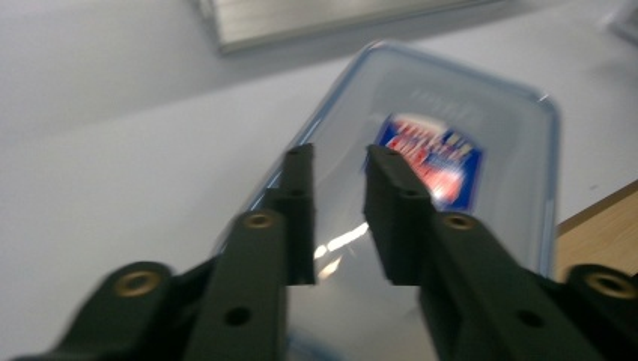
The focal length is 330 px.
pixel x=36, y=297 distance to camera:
16.8 centimeters
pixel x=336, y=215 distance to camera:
20.8 centimeters
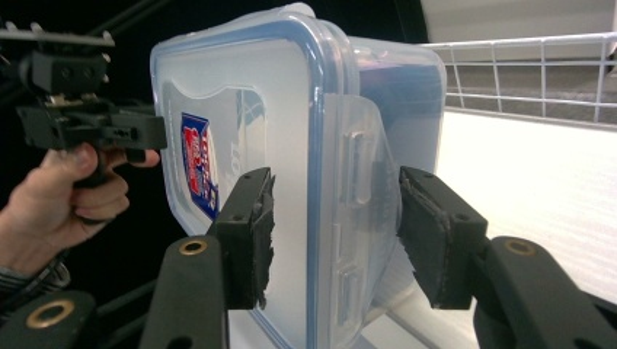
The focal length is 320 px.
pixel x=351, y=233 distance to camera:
9.0 centimeters
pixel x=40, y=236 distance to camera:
29.6 centimeters
